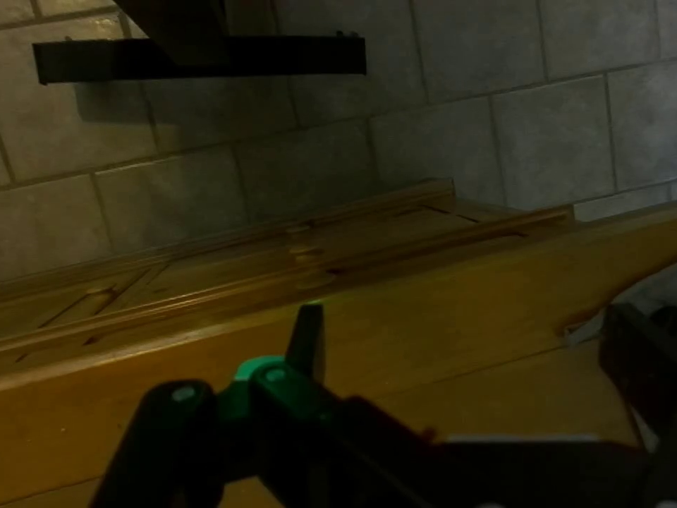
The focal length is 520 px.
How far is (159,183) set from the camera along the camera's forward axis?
4.033 ft

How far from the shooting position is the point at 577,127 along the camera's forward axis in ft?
4.361

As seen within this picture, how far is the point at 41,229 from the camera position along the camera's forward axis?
122.5 centimetres

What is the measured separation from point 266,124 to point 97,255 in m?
0.500

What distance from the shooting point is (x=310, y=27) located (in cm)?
119.9

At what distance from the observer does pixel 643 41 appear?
1310 millimetres

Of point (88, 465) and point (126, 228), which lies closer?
point (88, 465)

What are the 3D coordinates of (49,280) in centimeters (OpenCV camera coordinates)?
(-61.7, 5.7, 114.6)

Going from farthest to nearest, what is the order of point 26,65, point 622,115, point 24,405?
point 622,115, point 26,65, point 24,405

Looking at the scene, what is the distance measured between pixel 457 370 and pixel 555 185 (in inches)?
43.51

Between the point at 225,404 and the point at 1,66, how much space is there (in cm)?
132.8

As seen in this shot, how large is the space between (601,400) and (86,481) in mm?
400

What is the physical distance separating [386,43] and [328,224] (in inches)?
18.08

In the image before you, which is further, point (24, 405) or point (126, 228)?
point (126, 228)

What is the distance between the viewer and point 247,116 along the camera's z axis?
4.005 feet

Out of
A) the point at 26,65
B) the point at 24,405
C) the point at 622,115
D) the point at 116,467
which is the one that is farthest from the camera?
the point at 622,115

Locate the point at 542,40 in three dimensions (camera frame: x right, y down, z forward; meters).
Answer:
(0.512, -0.535, 1.272)

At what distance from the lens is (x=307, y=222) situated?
1.183 metres

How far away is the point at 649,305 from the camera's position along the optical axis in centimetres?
40.1

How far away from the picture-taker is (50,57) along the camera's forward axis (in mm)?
1027

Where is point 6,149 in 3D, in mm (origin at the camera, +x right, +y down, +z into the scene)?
(-729, -229, 1188)

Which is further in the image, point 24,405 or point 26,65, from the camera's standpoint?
point 26,65

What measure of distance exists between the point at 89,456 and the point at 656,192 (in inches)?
59.48
